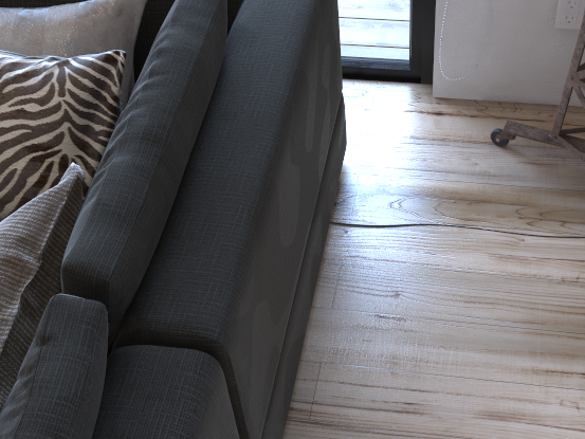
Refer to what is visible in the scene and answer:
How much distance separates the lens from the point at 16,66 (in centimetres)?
165

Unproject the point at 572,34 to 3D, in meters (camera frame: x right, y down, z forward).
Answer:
(0.67, -0.44, 2.26)

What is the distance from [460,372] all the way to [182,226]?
75cm

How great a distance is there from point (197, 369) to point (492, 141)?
1.30 m

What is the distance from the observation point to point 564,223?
2.15 m

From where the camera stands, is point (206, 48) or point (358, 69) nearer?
point (206, 48)

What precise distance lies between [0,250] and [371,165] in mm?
1159

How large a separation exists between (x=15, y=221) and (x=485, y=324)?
1.03 metres

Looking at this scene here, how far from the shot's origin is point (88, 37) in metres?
1.75

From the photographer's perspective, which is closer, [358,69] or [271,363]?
[271,363]

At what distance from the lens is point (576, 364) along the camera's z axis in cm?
189

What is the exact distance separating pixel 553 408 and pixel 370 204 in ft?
2.21

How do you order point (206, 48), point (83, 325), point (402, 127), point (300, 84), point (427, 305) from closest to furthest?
point (83, 325) → point (206, 48) → point (300, 84) → point (427, 305) → point (402, 127)

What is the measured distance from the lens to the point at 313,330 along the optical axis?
6.60 ft

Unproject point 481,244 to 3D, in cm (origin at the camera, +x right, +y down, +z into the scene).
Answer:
(43, 6, 213)

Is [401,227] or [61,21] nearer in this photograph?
[61,21]

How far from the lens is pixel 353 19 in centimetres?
246

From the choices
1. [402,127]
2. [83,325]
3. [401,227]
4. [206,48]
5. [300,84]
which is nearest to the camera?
[83,325]

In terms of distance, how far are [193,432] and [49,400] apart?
196 mm

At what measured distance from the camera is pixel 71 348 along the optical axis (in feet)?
3.89

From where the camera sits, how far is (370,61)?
8.36ft

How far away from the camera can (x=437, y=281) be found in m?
2.07

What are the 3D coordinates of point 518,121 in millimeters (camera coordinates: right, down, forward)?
(579, -251, 2397)
